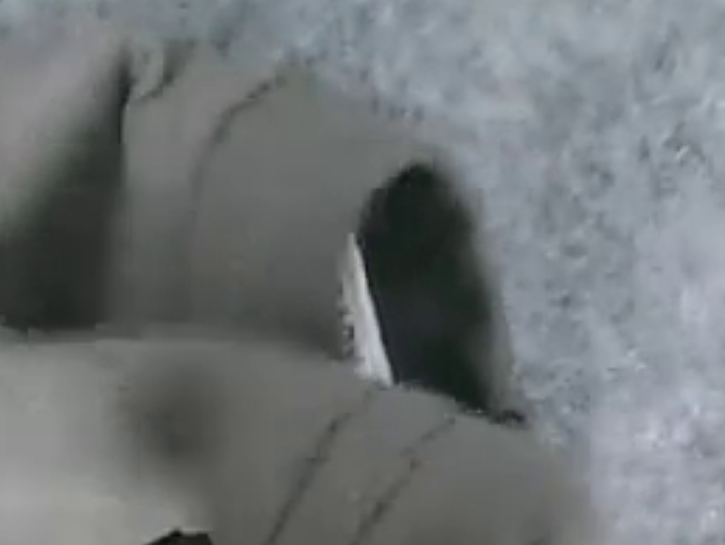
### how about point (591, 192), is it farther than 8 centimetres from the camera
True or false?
True.

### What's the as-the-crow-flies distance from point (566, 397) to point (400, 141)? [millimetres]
About 46 millimetres.

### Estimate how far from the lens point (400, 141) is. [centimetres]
About 14.5 centimetres.

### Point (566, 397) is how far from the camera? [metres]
About 0.170 metres.

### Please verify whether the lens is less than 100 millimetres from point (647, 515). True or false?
False.

